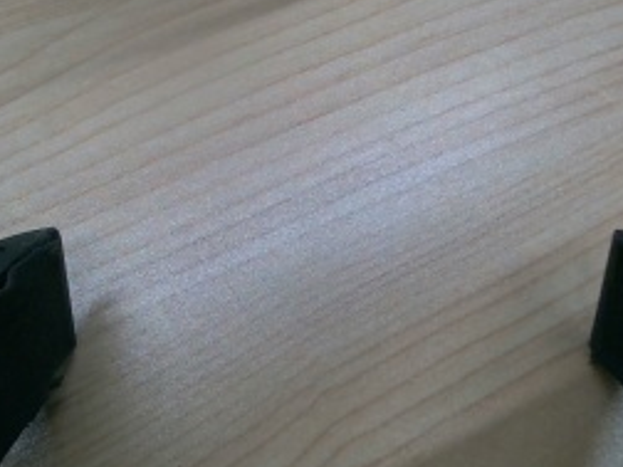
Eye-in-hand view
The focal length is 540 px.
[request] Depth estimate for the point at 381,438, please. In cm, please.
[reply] 9.2 cm
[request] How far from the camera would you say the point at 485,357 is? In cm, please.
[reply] 9.9 cm
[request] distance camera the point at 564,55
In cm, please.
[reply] 13.0 cm
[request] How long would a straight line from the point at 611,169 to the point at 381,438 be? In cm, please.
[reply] 7.5 cm
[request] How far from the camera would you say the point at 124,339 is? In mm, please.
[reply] 95 mm
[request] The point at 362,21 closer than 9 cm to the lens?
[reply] nope
